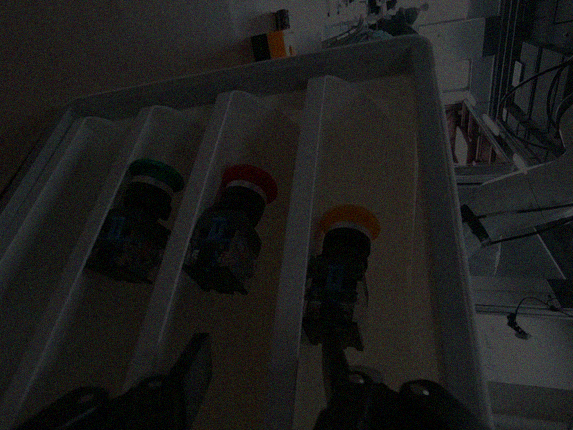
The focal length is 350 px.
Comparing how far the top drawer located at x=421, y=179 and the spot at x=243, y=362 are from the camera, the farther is the spot at x=243, y=362.
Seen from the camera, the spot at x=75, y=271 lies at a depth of twenty centimetres.
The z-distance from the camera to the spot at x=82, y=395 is eleven centimetres.
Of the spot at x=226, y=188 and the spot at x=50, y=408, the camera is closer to the spot at x=50, y=408.
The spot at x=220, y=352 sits twenty centimetres from the camera.
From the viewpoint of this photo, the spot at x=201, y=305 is nineteen centimetres away.
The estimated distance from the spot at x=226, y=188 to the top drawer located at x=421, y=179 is eleven centimetres.
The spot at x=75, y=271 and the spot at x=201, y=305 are eight centimetres apart.
